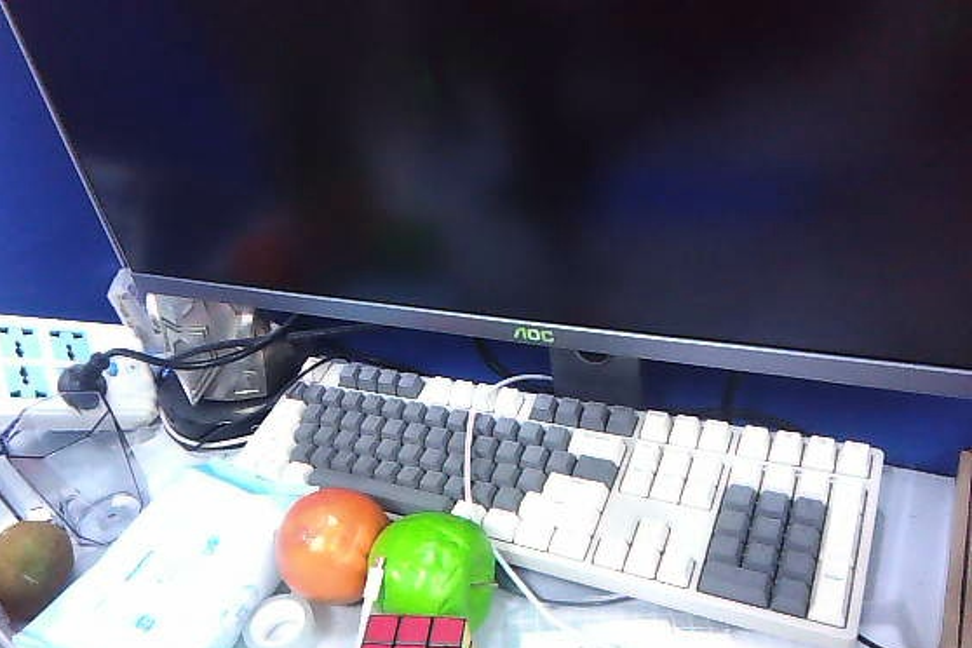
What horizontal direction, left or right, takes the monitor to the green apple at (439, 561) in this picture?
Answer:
left
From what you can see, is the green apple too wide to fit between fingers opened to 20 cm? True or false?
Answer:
false
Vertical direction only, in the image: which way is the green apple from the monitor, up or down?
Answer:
down
